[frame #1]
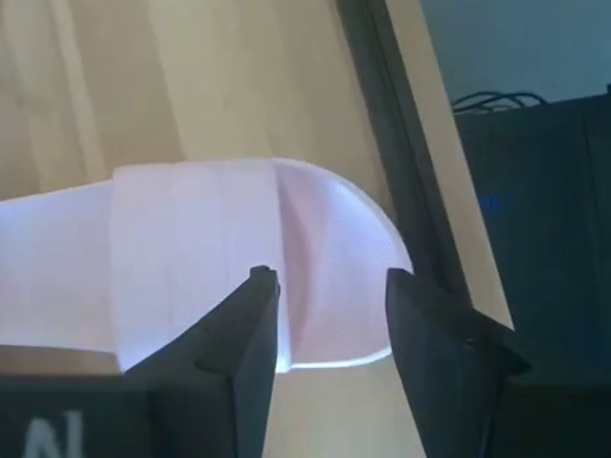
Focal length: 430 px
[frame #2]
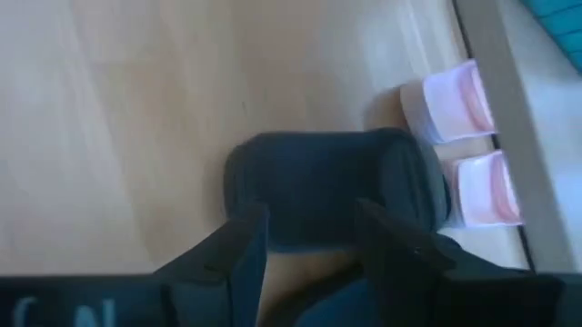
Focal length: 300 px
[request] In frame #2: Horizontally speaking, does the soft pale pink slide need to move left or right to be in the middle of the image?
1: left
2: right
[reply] 1
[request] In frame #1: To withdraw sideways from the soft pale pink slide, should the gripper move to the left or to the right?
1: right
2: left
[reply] 1
